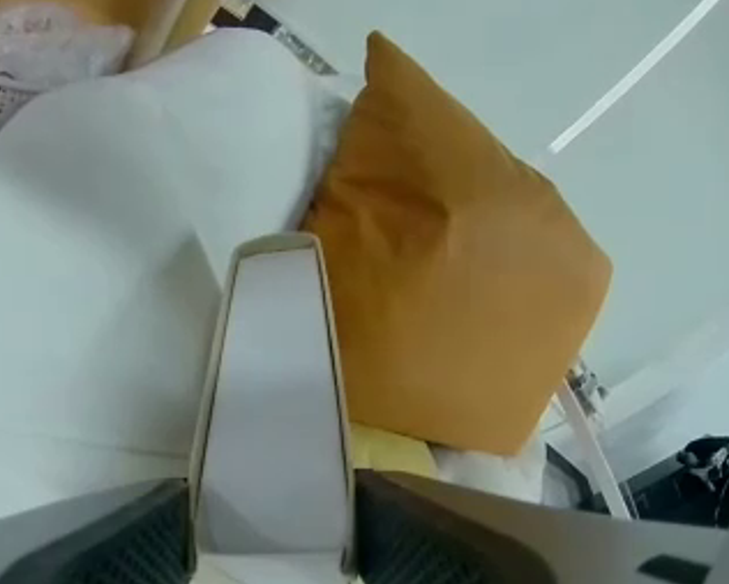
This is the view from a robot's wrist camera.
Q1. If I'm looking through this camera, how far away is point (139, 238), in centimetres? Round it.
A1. It's roughly 15 cm from the lens.

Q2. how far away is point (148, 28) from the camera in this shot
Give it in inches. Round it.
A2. Looks like 17 in.

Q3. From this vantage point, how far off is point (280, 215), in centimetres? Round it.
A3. Its depth is about 31 cm.

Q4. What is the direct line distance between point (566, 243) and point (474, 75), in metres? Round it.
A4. ~0.69 m

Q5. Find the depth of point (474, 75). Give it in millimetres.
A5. 880 mm from the camera.

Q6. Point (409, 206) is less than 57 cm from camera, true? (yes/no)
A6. Yes.

